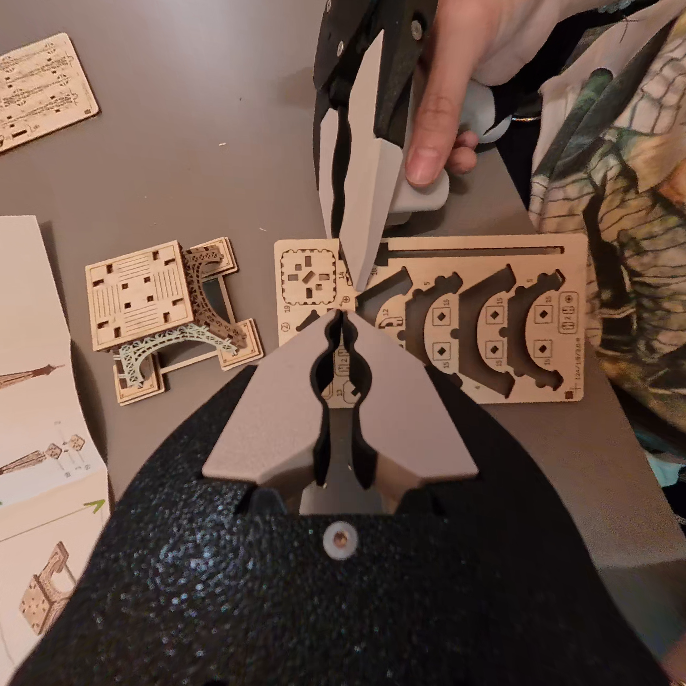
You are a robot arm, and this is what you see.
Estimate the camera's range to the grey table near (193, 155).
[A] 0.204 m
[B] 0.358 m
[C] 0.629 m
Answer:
A
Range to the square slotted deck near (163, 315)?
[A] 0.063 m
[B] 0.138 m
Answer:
B
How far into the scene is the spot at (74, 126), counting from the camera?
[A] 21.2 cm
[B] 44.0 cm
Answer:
A
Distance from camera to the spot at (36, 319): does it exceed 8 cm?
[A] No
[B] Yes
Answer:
B
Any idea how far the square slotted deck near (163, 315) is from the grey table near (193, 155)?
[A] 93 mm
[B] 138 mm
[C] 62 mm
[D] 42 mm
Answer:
B
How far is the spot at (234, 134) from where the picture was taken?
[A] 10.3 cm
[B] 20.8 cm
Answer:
B
